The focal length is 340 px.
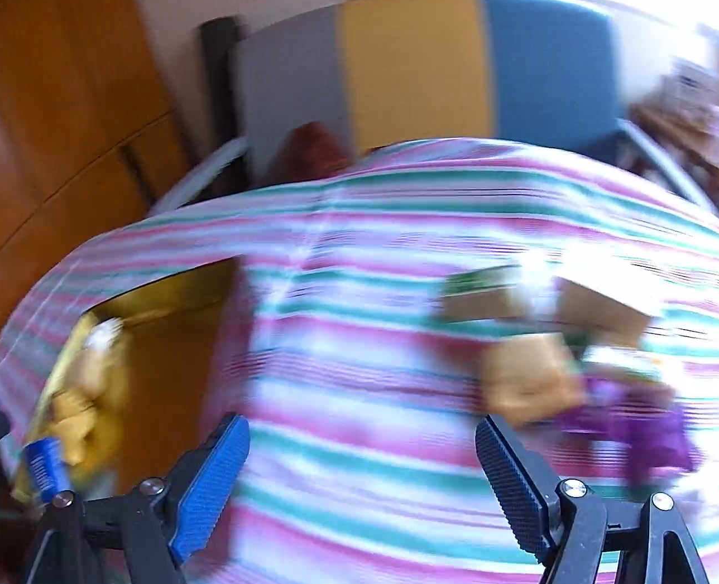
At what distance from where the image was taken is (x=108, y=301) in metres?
0.360

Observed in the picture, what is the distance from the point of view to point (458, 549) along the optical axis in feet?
0.524

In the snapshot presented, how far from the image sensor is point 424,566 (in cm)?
15.6

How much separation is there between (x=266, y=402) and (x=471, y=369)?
0.167 metres

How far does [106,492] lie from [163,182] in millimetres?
1313

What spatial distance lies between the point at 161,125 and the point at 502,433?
1.581 metres

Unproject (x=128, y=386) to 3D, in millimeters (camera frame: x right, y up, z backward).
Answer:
(-259, -99, -310)

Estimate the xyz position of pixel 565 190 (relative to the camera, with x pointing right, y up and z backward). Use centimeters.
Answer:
(25.4, 13.2, -36.0)

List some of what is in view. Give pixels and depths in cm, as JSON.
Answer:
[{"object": "box", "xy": [164, 356], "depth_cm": 33.0}, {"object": "tan block", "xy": [527, 384], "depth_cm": 19.7}]

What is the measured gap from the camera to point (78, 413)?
0.858 ft

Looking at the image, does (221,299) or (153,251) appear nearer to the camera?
(221,299)

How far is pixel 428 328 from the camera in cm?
29.3

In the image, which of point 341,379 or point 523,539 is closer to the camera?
point 523,539

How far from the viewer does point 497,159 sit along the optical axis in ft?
1.294

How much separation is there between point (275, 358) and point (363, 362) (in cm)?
8.0

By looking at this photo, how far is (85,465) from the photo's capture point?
9.55 inches

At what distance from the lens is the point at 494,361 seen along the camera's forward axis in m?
0.228

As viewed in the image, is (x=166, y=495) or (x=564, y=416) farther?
(x=564, y=416)
